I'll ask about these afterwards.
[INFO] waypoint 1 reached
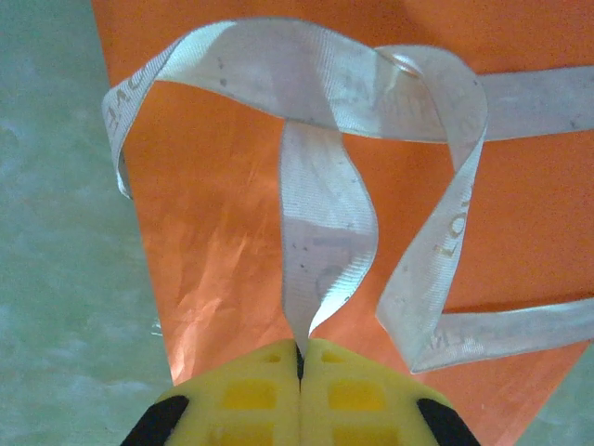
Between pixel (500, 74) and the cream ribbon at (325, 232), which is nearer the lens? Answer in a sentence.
Weighing the cream ribbon at (325, 232) against pixel (500, 74) for camera distance, the nearer is the cream ribbon at (325, 232).
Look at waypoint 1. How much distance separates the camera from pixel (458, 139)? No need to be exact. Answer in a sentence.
Measured from the camera, pixel (458, 139) is 13 centimeters away.
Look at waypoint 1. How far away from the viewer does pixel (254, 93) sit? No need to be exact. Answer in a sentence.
The z-distance from the camera to pixel (254, 93) is 12 centimeters.
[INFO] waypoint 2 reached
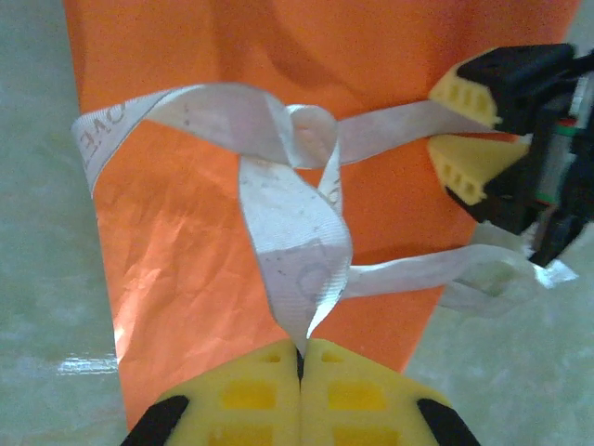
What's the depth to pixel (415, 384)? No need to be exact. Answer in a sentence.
The z-distance from the camera to pixel (415, 384) is 7 centimeters.
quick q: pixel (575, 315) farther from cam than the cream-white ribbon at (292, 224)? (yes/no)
Yes
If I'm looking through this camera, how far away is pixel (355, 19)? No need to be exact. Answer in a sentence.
Measured from the camera, pixel (355, 19) is 19 centimeters away.
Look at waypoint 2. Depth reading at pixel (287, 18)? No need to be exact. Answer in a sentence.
Pixel (287, 18) is at a depth of 18 centimeters.
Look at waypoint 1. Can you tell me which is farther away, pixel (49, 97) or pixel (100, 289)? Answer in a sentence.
As for pixel (49, 97) and pixel (100, 289), the farther away is pixel (100, 289).
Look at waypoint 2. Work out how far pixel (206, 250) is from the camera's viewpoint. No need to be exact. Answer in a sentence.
Relative to the camera, pixel (206, 250) sits at a depth of 19 centimeters.
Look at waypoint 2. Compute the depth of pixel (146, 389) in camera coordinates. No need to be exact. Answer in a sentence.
Pixel (146, 389) is at a depth of 20 centimeters.
